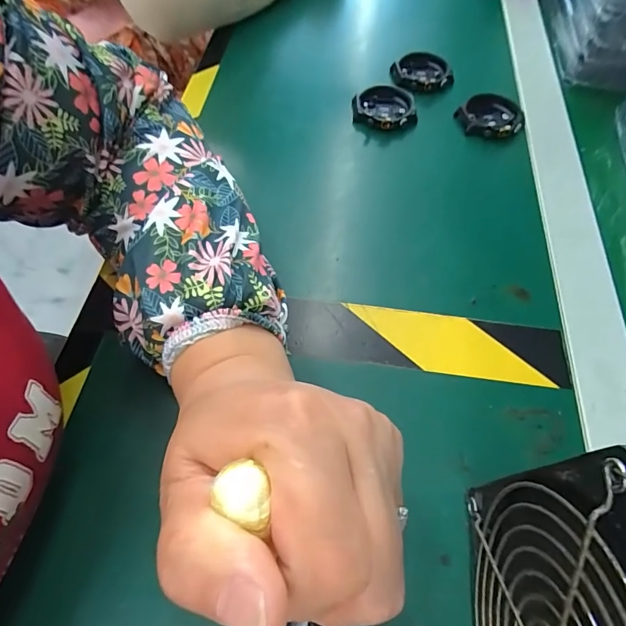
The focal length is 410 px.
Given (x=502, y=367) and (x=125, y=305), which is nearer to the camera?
(x=125, y=305)

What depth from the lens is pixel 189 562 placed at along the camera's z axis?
3.46 inches

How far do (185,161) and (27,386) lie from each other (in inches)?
5.16

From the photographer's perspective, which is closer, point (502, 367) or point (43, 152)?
point (43, 152)

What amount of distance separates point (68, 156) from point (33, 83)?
0.031 meters

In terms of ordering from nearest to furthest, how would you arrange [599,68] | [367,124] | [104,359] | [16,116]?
[16,116] < [104,359] < [367,124] < [599,68]

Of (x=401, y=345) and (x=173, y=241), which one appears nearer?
(x=173, y=241)

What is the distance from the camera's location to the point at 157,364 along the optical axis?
0.702ft

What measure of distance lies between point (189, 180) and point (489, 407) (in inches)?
8.13

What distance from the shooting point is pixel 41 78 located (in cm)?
17.7

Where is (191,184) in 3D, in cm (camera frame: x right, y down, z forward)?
(-6.2, -6.6, 20.7)

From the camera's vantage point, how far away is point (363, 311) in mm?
260

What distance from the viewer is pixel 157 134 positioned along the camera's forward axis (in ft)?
0.714

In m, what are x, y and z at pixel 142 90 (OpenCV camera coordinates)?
(-0.091, -0.119, 0.218)

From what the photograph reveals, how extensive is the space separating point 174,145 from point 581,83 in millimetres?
412

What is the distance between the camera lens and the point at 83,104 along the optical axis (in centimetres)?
19.5

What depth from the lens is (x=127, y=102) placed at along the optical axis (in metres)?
0.218

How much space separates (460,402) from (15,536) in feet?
0.719

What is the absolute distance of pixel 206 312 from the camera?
0.584 feet

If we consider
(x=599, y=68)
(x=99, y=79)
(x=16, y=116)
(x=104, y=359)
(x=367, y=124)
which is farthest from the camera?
(x=599, y=68)

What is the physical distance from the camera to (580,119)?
41.2 cm

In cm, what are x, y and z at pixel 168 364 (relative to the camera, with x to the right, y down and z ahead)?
(-6.3, 2.3, 18.0)

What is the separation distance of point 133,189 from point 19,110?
0.054 metres
